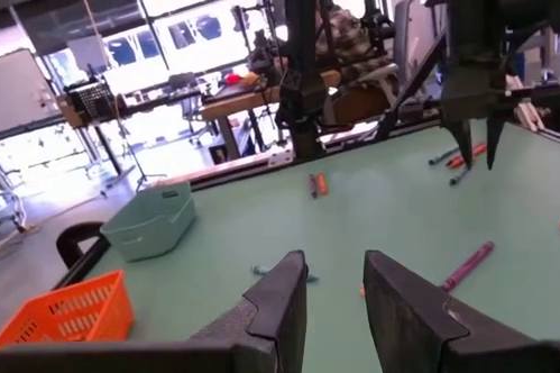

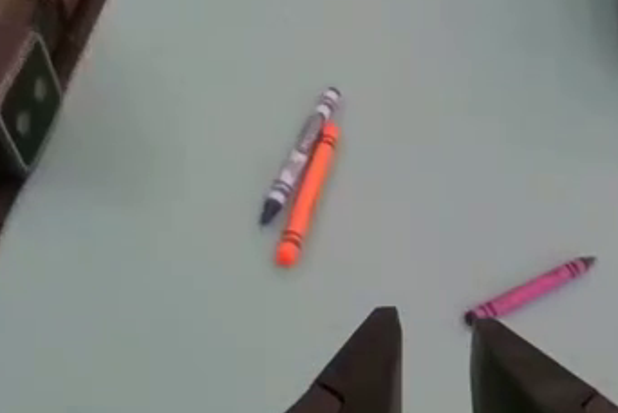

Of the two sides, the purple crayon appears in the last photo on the right.
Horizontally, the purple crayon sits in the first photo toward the right.
